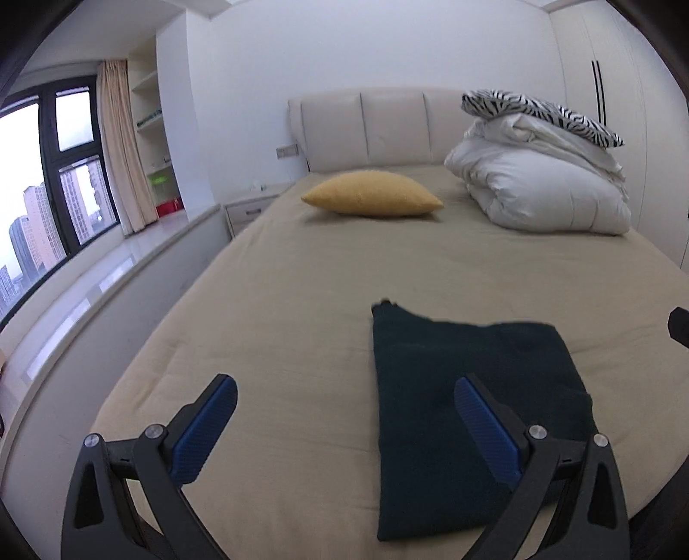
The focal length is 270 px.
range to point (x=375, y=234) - 64.0 cm
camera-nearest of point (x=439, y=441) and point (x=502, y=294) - Point (x=439, y=441)
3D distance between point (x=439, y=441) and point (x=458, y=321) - 18.7 cm
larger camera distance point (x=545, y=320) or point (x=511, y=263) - Point (x=511, y=263)
